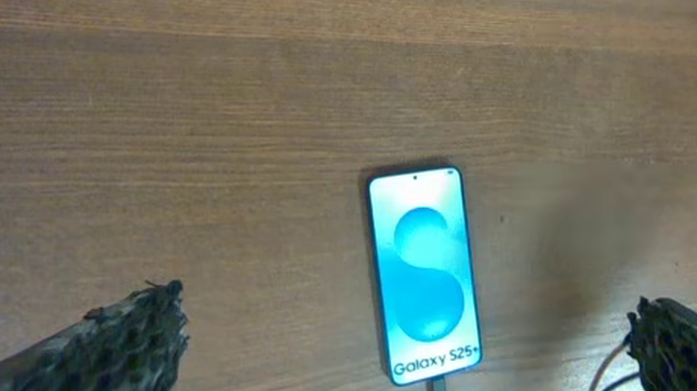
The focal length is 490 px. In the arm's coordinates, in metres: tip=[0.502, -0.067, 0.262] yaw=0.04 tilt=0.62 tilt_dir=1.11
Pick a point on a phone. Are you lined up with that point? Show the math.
Phone: at (418, 212)
Going straight down, the gripper lands at: (293, 220)
Error right in the picture: about 0.091 m
Error up in the picture: about 0.004 m
Picture right, in the arm's axes = (cos(yaw), sin(yaw)) = (cos(0.04), sin(0.04)) = (0.999, 0.040)
Picture up, in the arm's axes = (-sin(yaw), cos(yaw)) = (-0.040, 0.999)
Move = error right * picture right + error up * picture up = 0.091 * (0.999, 0.040) + 0.004 * (-0.040, 0.999) = (0.091, 0.008) m
New position = tip + move = (0.502, -0.067) + (0.091, 0.008) = (0.593, -0.059) m
Length of the move = sqrt(0.091^2 + 0.008^2) = 0.091 m
Lined up (within 0.02 m)? 0.091 >= 0.02, so no
